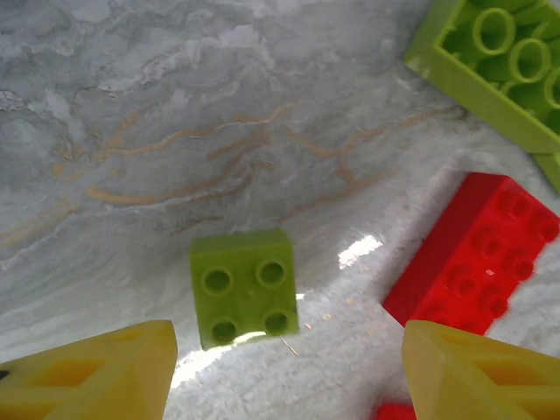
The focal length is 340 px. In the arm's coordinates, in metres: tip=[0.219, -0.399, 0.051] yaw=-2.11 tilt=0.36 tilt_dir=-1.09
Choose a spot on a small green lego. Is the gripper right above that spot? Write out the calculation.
Small green lego: at (246, 290)
Spot straight below the gripper: (280, 317)
Gap right in the image ≈ -0.010 m
Gap up in the image ≈ 0.009 m
Image right, in the arm's axes = (cos(yaw), sin(yaw)) = (cos(-2.11), sin(-2.11)) = (-0.513, -0.858)
Image up, in the arm's axes = (-sin(yaw), cos(yaw)) = (0.858, -0.513)
Move = gap right × image right + gap up × image up = -0.010 × (-0.513, -0.858) + 0.009 × (0.858, -0.513) = (0.013, 0.004) m
Target = tip + move = (0.219, -0.399) + (0.013, 0.004) = (0.232, -0.395) m
Length of the move = √(0.013² + 0.004²) = 0.014 m
Lined up (within 0.02 m)? 0.014 < 0.02, so yes
